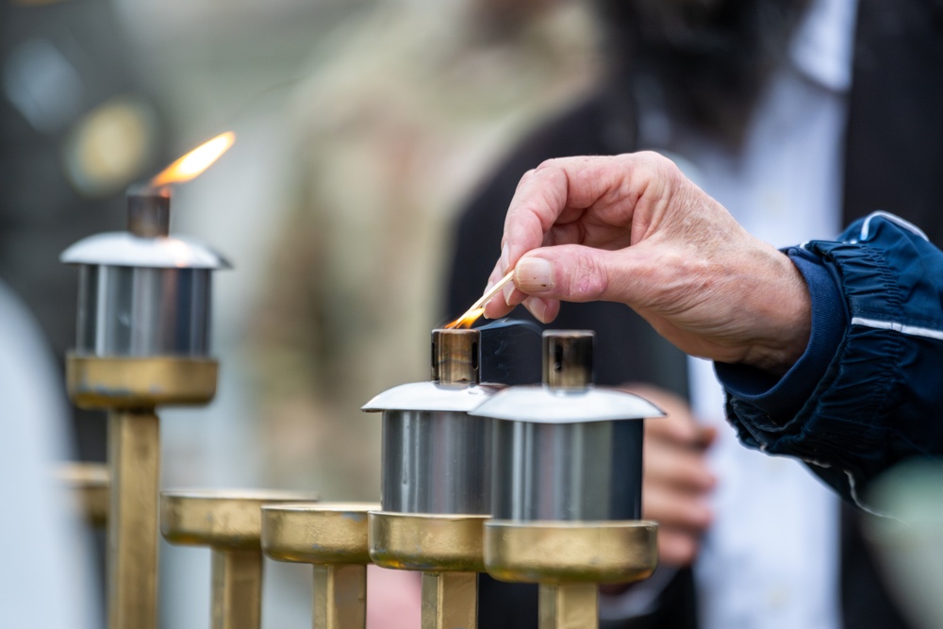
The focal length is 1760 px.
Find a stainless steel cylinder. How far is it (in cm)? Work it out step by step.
Position in the image: (567, 441)
Opposite edges: (565, 332), (567, 519)
Apparent size = √((567 − 565)² + (519 − 332)²) = 187 px
Actual size ≈ 7.0 cm
Distance = focal length × actual size ÷ apparent size = 1760 × 7.0 ÷ 187 = 65.9 cm
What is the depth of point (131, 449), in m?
0.914
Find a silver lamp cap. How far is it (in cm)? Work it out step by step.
Position in the image: (144, 253)
Opposite edges: (67, 249), (229, 264)
Apparent size = √((229 − 67)² + (264 − 249)²) = 163 px
Actual size ≈ 8.1 cm
Distance = focal length × actual size ÷ apparent size = 1760 × 8.1 ÷ 163 = 87.5 cm
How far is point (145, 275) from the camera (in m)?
0.865
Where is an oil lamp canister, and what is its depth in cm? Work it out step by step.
Position in the image: (144, 287)
Opposite edges: (140, 356), (146, 190)
Apparent size = √((146 − 140)² + (356 − 190)²) = 166 px
Actual size ≈ 8.3 cm
Distance = focal length × actual size ÷ apparent size = 1760 × 8.3 ÷ 166 = 88.0 cm
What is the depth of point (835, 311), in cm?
92.3
